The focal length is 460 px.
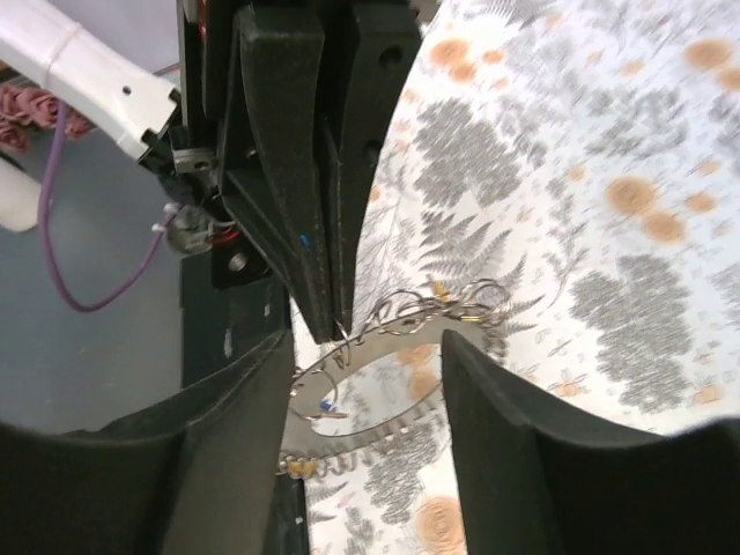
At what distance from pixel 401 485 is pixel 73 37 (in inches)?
17.41

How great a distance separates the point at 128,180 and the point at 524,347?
1.804ft

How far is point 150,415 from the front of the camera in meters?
0.078

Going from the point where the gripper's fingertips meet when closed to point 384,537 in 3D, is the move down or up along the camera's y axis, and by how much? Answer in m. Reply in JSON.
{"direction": "down", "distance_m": 0.179}

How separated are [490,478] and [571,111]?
46.9cm

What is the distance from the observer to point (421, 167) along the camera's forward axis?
1.595ft

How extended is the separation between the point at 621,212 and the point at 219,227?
0.416 metres

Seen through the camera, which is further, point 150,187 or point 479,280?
point 150,187

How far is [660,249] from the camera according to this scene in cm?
38.3

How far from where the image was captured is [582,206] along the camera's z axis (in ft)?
1.371

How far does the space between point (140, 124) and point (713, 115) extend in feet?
1.698

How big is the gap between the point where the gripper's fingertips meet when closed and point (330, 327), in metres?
0.039

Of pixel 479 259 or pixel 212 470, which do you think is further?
pixel 479 259

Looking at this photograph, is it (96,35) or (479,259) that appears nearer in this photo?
(479,259)

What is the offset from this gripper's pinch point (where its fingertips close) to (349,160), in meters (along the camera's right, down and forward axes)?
(-0.006, -0.061, 0.008)

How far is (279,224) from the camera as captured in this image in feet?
0.587

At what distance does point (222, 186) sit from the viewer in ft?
0.625

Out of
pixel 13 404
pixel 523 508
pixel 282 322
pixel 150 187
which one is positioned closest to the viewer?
pixel 523 508

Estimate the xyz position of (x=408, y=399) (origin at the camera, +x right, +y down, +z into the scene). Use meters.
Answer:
(0.033, 0.100, 0.390)

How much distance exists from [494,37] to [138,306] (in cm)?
52.2

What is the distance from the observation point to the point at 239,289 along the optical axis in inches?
19.23

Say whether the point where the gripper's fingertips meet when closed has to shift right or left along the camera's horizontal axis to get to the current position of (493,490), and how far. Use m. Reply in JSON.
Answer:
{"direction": "right", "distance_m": 0.025}

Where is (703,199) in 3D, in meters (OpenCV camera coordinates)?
(0.289, -0.072, 0.389)

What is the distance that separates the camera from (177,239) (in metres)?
0.542

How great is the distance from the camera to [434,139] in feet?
1.632

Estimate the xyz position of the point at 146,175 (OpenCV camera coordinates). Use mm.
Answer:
(-302, -145, 609)

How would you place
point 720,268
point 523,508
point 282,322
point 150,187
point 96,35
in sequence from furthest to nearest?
point 96,35 > point 150,187 > point 282,322 > point 720,268 > point 523,508
